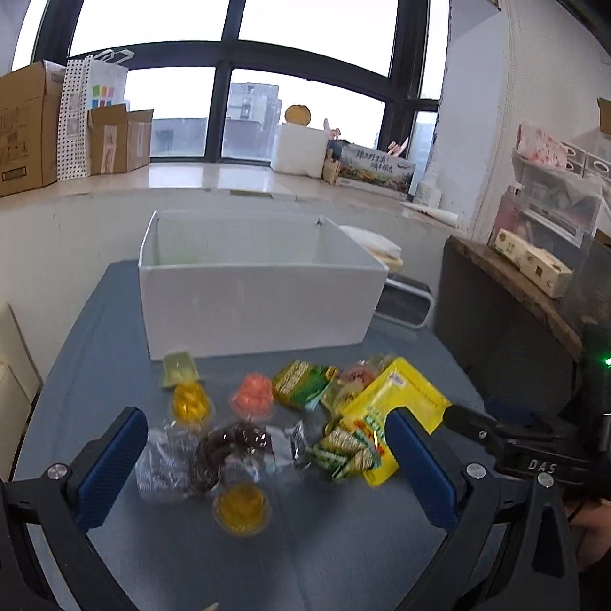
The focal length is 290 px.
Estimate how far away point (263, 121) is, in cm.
90.5
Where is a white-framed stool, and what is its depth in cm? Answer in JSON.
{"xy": [405, 301], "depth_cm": 42.6}
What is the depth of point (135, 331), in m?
0.351
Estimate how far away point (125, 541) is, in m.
0.155
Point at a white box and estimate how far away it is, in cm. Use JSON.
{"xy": [255, 301], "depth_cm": 30.0}
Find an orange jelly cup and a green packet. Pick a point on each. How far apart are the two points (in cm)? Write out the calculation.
Orange jelly cup: pixel (253, 397), depth: about 27.0 cm
Green packet: pixel (302, 383), depth: about 28.6 cm
Gap in the image plane: about 5.0 cm
Depth gap = 28.6 - 27.0 = 1.6 cm
Distance = sqrt(gap in the image plane^2 + depth gap^2) = sqrt(5.0^2 + 1.6^2) = 5.2 cm
